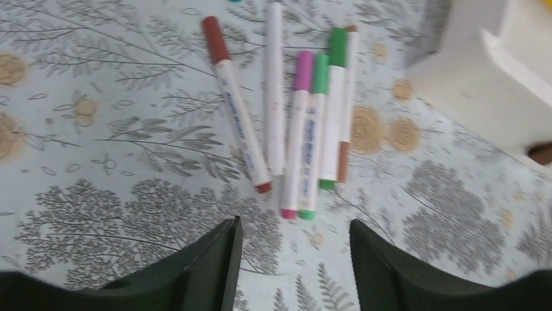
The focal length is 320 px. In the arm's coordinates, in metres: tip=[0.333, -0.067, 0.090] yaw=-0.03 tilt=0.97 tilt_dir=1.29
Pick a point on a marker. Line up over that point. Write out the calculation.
Marker: at (289, 202)
Where the gripper would land: (254, 214)
Gap right in the picture ≈ 0.022 m
Gap up in the picture ≈ 0.009 m
Picture right, in the arm's axes = (cos(yaw), sin(yaw)) = (cos(-0.03), sin(-0.03)) = (1.000, -0.030)
Picture up, in the arm's axes = (-sin(yaw), cos(yaw)) = (0.030, 1.000)
Move = gap right × picture right + gap up × picture up = 0.022 × (1.000, -0.030) + 0.009 × (0.030, 1.000) = (0.022, 0.008) m
New position = tip + move = (0.333, -0.067) + (0.022, 0.008) = (0.355, -0.059) m
Length of the move = √(0.022² + 0.008²) = 0.023 m
Lined up to begin with (within 0.02 m)? 0.023 ≥ 0.02, so no
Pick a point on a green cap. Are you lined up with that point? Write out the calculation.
Green cap: at (322, 59)
Where the gripper would land: (254, 214)
Gap right in the picture ≈ 0.046 m
Gap up in the picture ≈ 0.114 m
Picture right, in the arm's axes = (cos(yaw), sin(yaw)) = (cos(-0.03), sin(-0.03)) = (1.000, -0.030)
Picture up, in the arm's axes = (-sin(yaw), cos(yaw)) = (0.030, 1.000)
Move = gap right × picture right + gap up × picture up = 0.046 × (1.000, -0.030) + 0.114 × (0.030, 1.000) = (0.049, 0.113) m
New position = tip + move = (0.333, -0.067) + (0.049, 0.113) = (0.382, 0.046) m
Length of the move = √(0.049² + 0.113²) = 0.123 m
Lined up (within 0.02 m)? 0.123 ≥ 0.02, so no
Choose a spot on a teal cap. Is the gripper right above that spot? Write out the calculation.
Teal cap: at (307, 215)
Where the gripper would land: (254, 214)
Gap right in the picture ≈ 0.037 m
Gap up in the picture ≈ -0.001 m
Picture right, in the arm's axes = (cos(yaw), sin(yaw)) = (cos(-0.03), sin(-0.03)) = (1.000, -0.030)
Picture up, in the arm's axes = (-sin(yaw), cos(yaw)) = (0.030, 1.000)
Move = gap right × picture right + gap up × picture up = 0.037 × (1.000, -0.030) + (-0.001) × (0.030, 1.000) = (0.037, -0.002) m
New position = tip + move = (0.333, -0.067) + (0.037, -0.002) = (0.370, -0.069) m
Length of the move = √(0.037² + (-0.002)²) = 0.037 m
Lined up (within 0.02 m)? 0.037 ≥ 0.02, so no
